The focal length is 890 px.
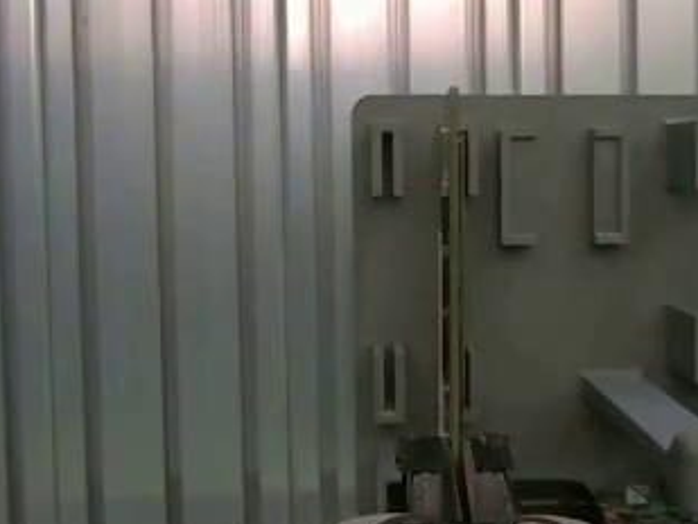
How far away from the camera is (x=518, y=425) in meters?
0.46

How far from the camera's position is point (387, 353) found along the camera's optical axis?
44.6cm

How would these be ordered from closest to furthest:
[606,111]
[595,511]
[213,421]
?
[595,511]
[606,111]
[213,421]

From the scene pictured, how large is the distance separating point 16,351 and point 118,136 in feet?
0.39

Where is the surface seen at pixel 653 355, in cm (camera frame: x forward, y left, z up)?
(45.3, -15.7, -4.8)

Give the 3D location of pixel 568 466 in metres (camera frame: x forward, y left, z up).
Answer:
(0.458, -0.113, -0.104)

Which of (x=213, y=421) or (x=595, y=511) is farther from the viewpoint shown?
(x=213, y=421)

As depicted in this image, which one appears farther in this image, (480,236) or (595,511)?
(480,236)

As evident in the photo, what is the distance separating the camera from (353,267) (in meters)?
0.45

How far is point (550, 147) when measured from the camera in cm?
44.1

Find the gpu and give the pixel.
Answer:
(455,247)

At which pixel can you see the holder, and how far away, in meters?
[561, 312], 0.450 meters

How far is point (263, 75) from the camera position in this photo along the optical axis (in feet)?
1.48

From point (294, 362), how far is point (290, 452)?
0.05 metres

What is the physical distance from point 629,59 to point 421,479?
36.4 cm

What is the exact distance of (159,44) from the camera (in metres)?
0.45

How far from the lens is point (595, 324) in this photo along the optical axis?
17.76 inches

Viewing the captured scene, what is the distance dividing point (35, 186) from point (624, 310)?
1.001 feet

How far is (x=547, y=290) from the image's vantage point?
0.45m
